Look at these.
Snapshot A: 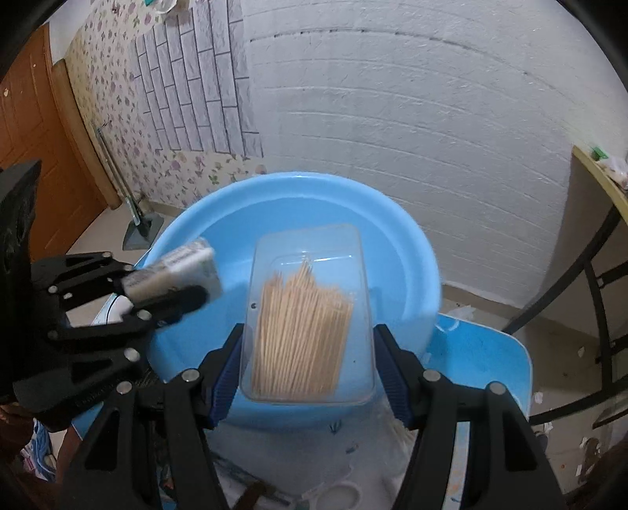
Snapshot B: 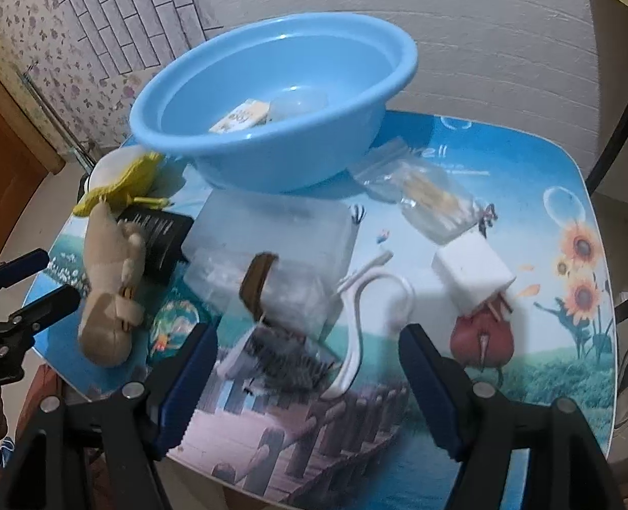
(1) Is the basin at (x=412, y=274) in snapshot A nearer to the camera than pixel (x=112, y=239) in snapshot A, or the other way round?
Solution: basin at (x=412, y=274) in snapshot A
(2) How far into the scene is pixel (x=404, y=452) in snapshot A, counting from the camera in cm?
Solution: 16
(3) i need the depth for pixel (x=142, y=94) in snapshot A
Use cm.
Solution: 65
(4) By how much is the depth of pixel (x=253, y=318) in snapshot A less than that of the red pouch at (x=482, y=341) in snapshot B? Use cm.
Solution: 5
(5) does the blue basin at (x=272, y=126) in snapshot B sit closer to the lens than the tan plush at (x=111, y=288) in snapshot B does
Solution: Yes.
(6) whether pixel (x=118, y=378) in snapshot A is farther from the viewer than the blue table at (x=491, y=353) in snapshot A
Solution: No.
